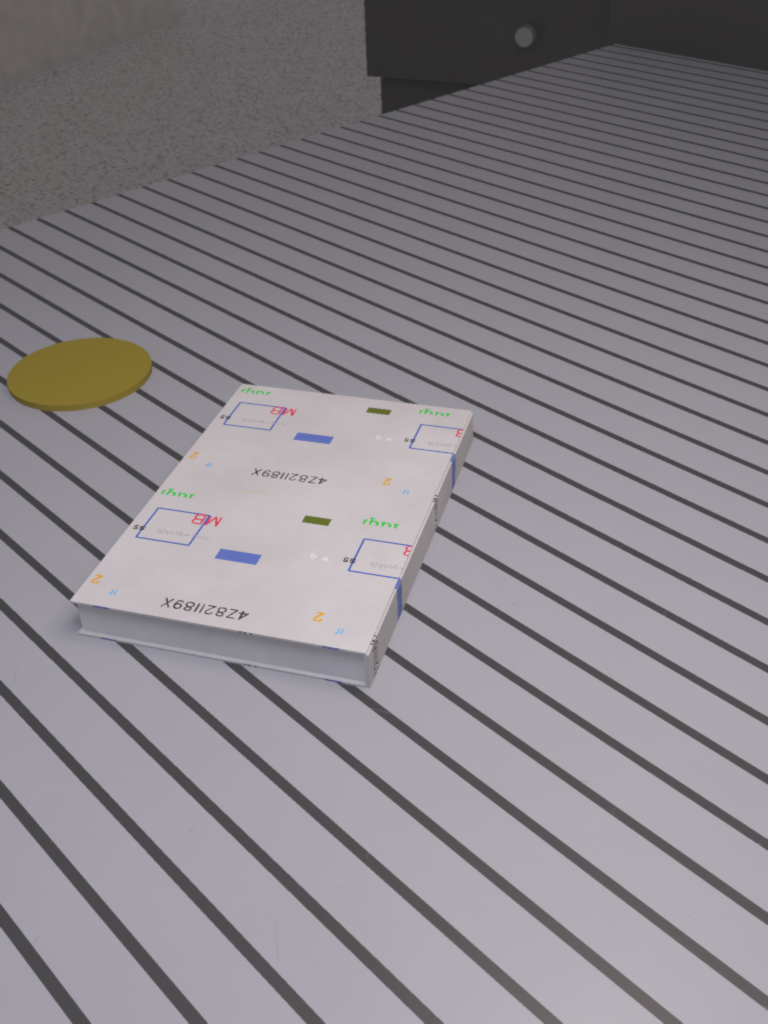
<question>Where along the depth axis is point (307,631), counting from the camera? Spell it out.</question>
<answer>Forty-four centimetres</answer>
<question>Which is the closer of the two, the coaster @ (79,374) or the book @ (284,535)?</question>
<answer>The book</answer>
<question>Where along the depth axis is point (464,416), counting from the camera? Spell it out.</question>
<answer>Fifty-seven centimetres</answer>
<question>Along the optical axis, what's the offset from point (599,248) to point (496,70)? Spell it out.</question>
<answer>Sixty-eight centimetres</answer>
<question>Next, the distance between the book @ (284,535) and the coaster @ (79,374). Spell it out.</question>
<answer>Twenty-three centimetres</answer>
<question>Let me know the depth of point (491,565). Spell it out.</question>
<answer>Fifty centimetres</answer>
